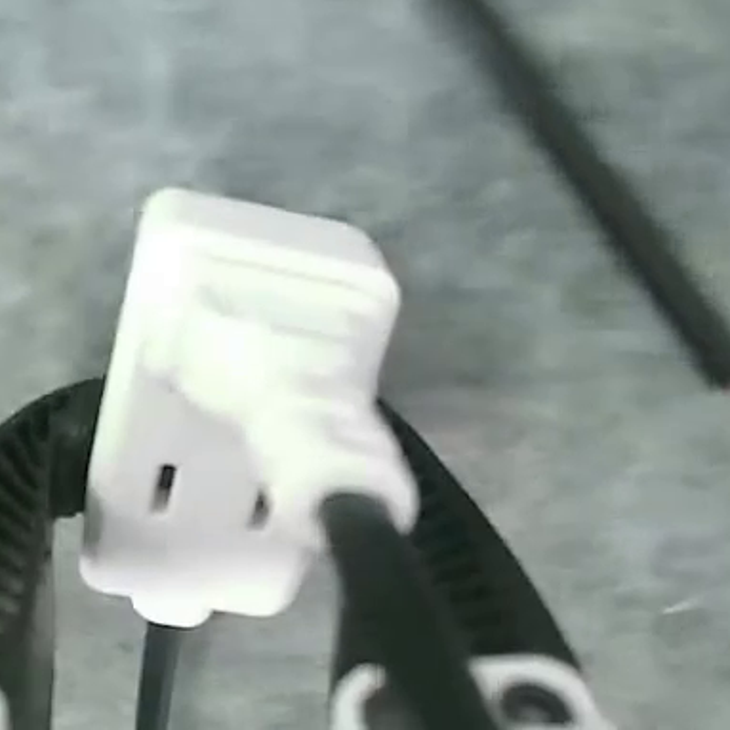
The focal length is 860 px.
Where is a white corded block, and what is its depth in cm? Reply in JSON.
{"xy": [260, 309], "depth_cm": 9.5}
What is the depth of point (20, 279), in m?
0.11
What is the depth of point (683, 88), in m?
0.10
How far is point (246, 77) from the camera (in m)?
0.10
